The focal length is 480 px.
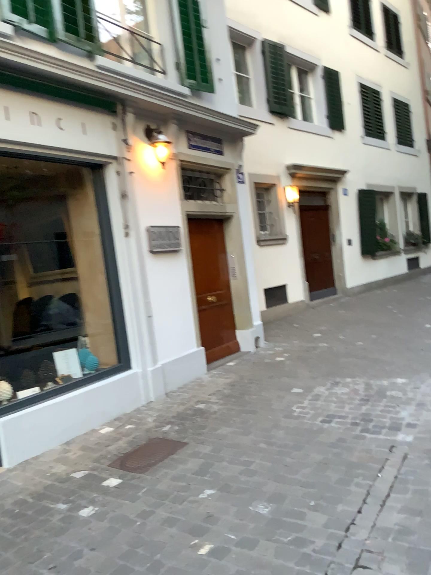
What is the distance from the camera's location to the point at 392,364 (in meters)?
4.99

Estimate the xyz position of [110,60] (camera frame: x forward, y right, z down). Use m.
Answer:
(4.38, -0.96, -2.02)

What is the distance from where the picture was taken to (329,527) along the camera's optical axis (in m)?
2.35

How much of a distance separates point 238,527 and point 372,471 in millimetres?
935

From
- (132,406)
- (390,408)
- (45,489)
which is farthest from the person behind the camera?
(132,406)

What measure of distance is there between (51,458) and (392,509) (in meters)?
2.44

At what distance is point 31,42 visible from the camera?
3.74m

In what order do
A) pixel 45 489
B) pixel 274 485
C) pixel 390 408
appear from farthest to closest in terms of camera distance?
1. pixel 390 408
2. pixel 45 489
3. pixel 274 485

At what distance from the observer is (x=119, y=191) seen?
15.3 ft

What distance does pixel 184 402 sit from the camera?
455 cm

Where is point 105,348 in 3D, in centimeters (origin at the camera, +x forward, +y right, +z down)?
(482, -110, 68)

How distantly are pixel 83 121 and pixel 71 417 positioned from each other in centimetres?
260

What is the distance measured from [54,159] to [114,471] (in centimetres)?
275

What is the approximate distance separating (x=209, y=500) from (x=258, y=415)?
1.31 m

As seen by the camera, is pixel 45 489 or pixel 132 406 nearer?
pixel 45 489

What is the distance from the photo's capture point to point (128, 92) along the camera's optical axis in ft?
14.5

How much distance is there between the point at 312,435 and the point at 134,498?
1344 millimetres

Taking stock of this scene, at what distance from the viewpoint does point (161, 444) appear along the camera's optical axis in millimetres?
3600

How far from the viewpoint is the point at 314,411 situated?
155 inches

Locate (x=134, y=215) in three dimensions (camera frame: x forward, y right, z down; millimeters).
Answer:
(4789, -801, -658)

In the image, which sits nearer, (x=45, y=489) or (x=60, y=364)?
(x=45, y=489)

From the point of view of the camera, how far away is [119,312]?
4.69 meters
